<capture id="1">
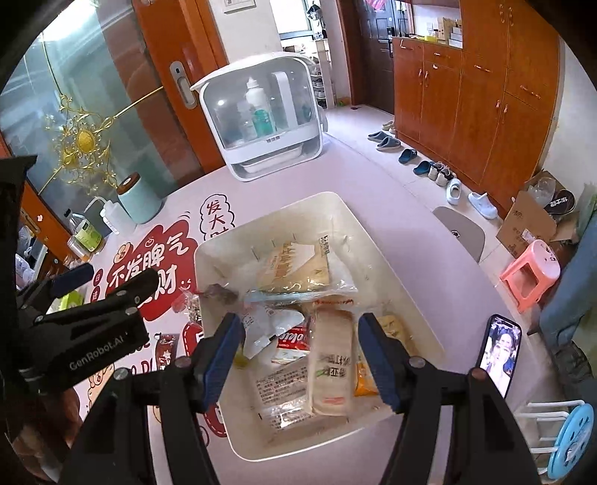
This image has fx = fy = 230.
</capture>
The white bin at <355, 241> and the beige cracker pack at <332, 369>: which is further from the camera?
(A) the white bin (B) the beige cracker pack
(A)
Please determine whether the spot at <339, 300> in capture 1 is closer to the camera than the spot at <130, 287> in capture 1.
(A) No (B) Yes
(A)
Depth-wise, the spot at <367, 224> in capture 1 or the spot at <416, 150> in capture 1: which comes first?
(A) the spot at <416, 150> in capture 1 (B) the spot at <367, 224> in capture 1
(B)
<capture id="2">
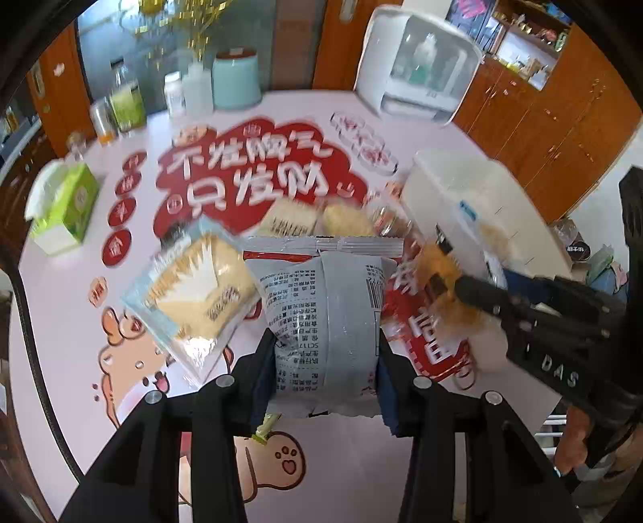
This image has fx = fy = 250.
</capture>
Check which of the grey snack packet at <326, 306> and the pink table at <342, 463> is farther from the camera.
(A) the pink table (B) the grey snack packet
(A)
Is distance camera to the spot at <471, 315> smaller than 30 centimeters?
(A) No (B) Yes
(B)
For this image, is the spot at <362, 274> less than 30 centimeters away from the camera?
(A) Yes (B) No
(A)
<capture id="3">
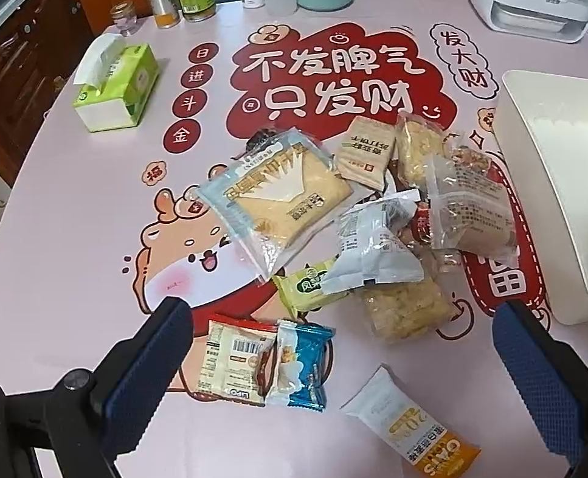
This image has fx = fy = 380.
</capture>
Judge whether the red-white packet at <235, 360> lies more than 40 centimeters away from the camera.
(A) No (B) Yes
(A)
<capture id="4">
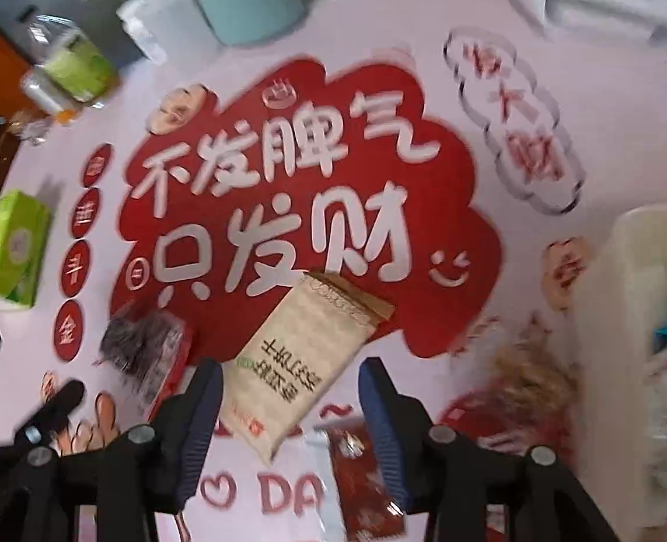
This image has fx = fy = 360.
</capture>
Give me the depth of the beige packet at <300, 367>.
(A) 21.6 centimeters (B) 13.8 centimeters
(A)
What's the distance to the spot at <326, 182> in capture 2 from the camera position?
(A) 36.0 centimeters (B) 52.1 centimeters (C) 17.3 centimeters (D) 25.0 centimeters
(A)
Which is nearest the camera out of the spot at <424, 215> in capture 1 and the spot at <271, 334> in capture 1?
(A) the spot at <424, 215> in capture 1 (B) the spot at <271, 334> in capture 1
(B)
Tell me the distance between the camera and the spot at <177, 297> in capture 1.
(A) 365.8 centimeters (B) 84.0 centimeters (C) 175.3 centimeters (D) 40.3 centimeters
(D)
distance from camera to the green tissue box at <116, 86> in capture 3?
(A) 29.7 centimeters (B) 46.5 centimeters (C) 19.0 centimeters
(B)
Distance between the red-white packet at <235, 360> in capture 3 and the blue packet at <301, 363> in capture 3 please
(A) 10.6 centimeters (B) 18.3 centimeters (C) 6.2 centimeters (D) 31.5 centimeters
(C)
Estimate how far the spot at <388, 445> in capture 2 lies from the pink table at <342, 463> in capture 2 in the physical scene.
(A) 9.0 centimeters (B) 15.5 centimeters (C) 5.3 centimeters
(C)
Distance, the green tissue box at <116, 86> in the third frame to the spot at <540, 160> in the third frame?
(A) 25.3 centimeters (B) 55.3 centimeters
(B)
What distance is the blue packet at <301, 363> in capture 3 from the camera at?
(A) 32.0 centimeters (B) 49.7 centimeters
(A)
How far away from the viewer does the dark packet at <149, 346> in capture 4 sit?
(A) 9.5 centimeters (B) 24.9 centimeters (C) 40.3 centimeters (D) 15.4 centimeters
(B)
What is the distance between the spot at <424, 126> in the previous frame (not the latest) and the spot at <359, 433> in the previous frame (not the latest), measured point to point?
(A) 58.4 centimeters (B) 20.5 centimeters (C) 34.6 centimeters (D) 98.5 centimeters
(C)
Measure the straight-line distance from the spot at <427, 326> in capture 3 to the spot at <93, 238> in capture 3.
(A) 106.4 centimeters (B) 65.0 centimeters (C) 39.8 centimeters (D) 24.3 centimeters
(C)
